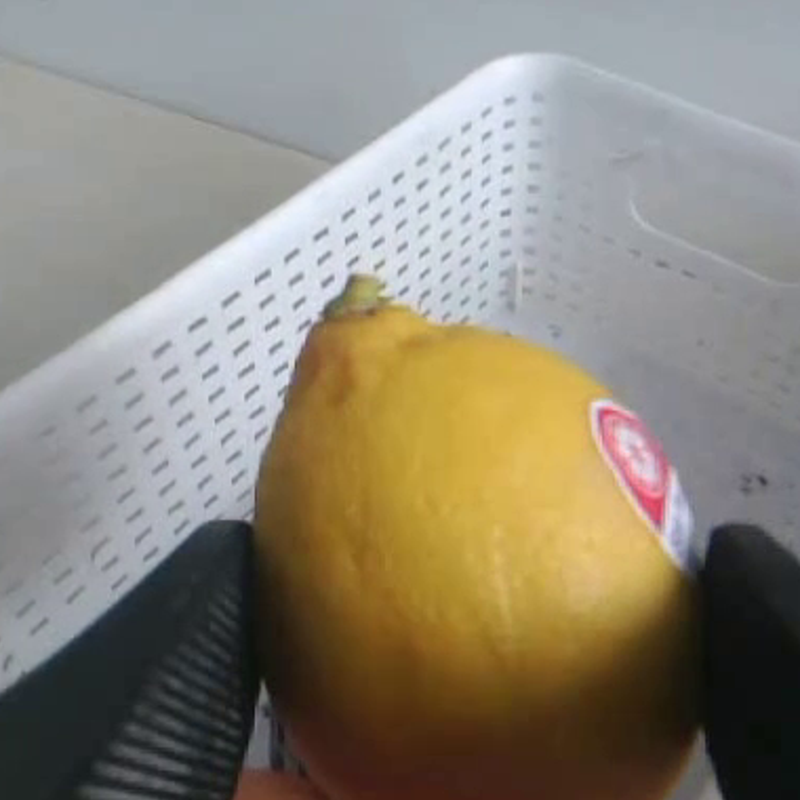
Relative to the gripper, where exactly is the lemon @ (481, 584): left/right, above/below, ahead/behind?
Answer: 0.1 centimeters left / 1.8 centimeters up / 2.2 centimeters back
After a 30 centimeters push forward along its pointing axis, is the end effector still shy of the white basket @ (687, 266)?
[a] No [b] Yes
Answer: a
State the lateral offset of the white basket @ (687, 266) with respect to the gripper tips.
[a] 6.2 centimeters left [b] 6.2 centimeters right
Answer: b
